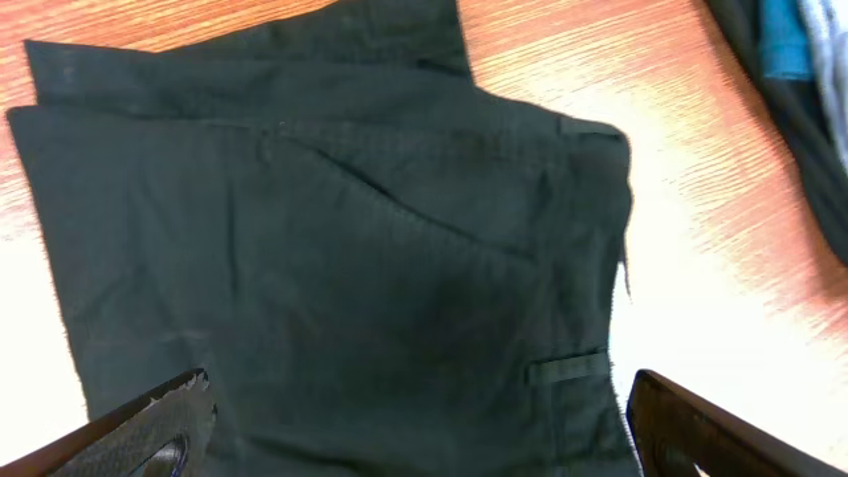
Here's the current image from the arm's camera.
(1) How far is the fingertip position from the cloth at <785, 44>?
[a] 24.6cm
[b] 35.6cm
[c] 51.7cm
[d] 75.0cm
Solution: [b]
(2) How far in front of the tool tip does the black fabric at <334, 223> sit along the gripper's axis, ignoring sideways offset?
[a] 13.6cm
[b] 38.6cm
[c] 22.9cm
Solution: [a]
(3) Looking at this frame, should the TCP go left to align with the black fabric at <334, 223>?
[a] No
[b] Yes
Solution: [b]
